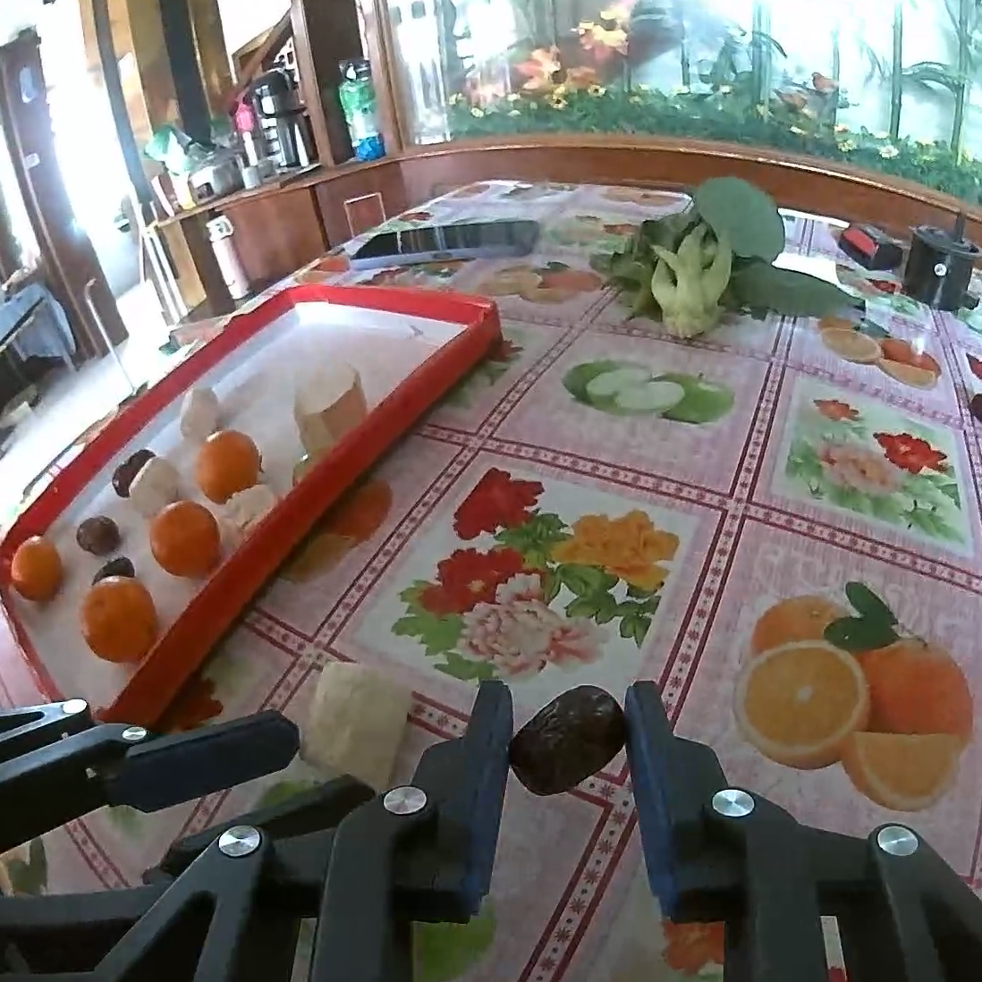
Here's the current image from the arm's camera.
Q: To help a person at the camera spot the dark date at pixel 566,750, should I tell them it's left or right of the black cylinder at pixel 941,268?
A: Left
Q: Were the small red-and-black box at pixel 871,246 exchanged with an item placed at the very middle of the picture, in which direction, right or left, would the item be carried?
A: Right
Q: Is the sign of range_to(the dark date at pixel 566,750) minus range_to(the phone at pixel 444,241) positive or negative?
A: Negative
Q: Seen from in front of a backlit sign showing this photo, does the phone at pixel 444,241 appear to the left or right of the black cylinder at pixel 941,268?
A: Left
